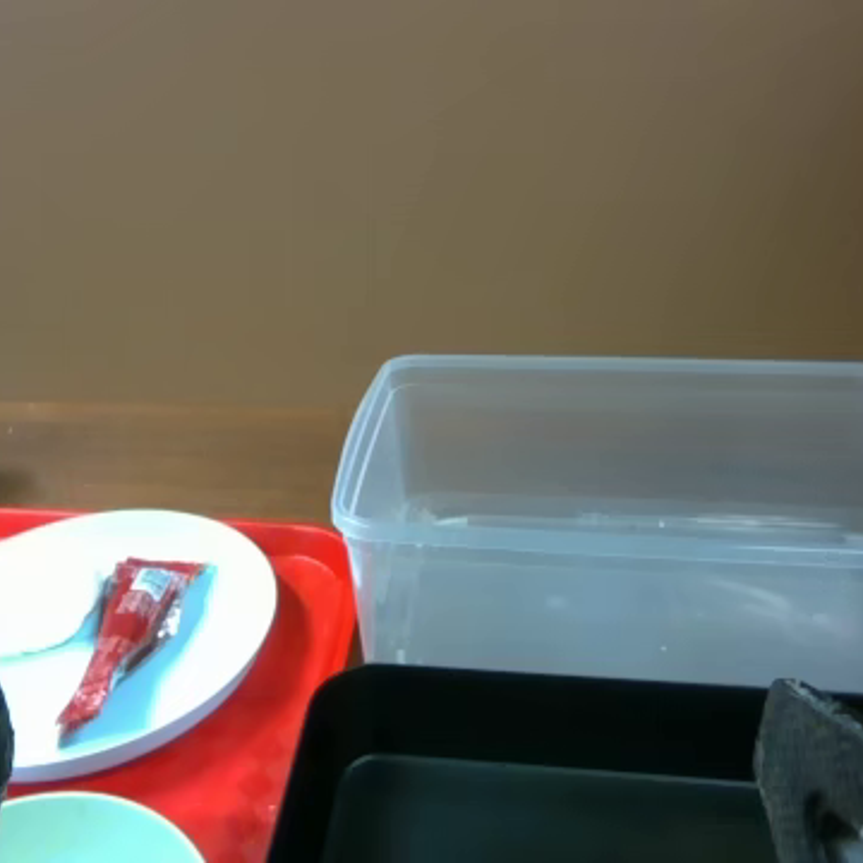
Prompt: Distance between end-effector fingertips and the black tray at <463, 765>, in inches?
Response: Close to 9.4 inches.

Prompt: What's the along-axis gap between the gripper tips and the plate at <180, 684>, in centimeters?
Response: 19.4 centimeters more.

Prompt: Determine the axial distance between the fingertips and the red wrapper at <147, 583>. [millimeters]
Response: 258 millimeters more.

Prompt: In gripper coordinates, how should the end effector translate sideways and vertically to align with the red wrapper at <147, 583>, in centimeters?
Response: In the end effector's frame, pointing the fingers straight at the red wrapper at <147, 583> calls for a shift of 12.3 centimeters left and 16.7 centimeters down.

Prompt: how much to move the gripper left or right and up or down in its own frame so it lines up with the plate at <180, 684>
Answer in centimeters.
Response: The alignment correction needed for the plate at <180, 684> in gripper coordinates is 9.1 centimeters left and 17.5 centimeters down.

